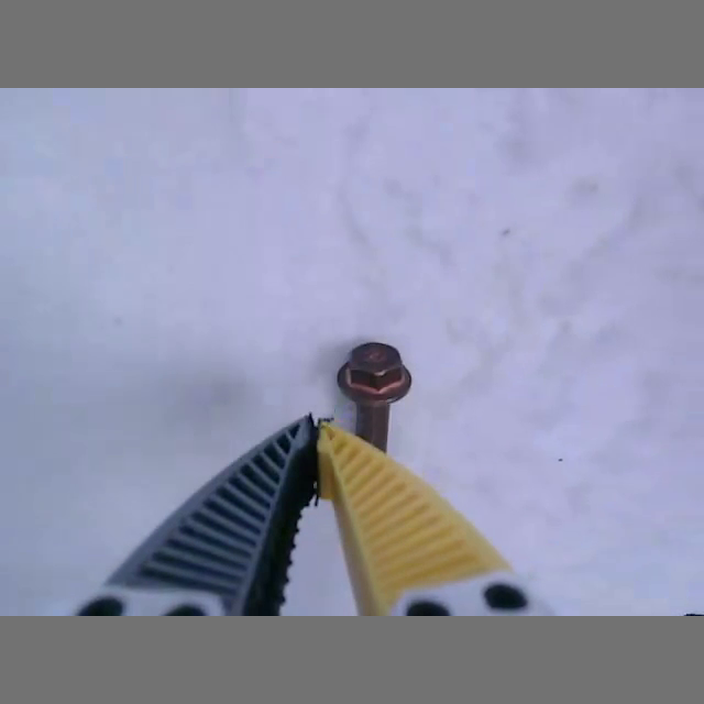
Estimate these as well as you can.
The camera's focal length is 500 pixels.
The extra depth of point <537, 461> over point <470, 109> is 0.054 m.
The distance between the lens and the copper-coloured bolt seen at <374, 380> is 0.135 m.
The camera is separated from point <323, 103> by 0.117 m.
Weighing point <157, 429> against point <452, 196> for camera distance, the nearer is point <452, 196>.
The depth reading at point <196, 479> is 0.169 m.
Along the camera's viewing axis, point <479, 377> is 0.155 m out.
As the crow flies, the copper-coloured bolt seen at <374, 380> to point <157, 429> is 0.074 m.
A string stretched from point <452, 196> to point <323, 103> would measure 0.039 m.
